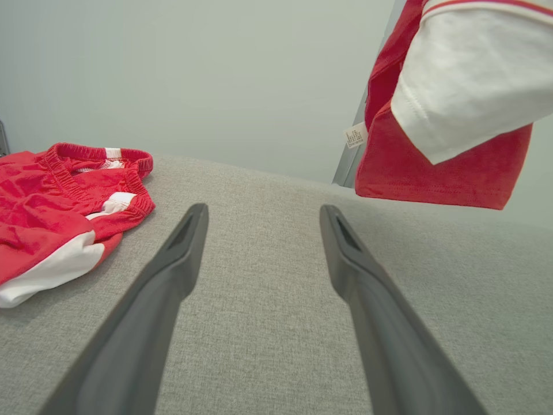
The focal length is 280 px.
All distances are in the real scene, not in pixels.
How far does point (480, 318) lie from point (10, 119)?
43.45 inches

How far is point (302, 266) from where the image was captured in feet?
0.937

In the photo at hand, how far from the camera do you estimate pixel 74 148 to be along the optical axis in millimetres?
317

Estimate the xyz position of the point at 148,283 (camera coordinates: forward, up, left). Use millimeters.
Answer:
(69, -19, 32)

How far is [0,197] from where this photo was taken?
0.247 meters

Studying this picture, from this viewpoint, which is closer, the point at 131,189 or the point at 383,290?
the point at 383,290

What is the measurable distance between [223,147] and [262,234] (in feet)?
1.646

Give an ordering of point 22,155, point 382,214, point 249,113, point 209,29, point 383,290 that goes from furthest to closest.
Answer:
point 249,113 → point 209,29 → point 382,214 → point 22,155 → point 383,290

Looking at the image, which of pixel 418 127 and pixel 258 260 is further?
pixel 258 260

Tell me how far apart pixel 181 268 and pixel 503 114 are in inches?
8.66

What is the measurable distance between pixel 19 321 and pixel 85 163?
0.203 metres

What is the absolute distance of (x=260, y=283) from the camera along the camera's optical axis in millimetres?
257

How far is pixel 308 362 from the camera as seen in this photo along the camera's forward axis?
0.686 feet

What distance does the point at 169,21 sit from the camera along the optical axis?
1.980 feet

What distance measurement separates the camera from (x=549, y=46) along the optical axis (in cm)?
16.4

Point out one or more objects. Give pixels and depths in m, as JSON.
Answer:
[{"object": "garment", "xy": [463, 86], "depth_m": 0.188}]

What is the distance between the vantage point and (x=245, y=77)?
66.9cm

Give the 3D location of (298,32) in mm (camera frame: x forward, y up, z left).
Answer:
(622, 395, -51)
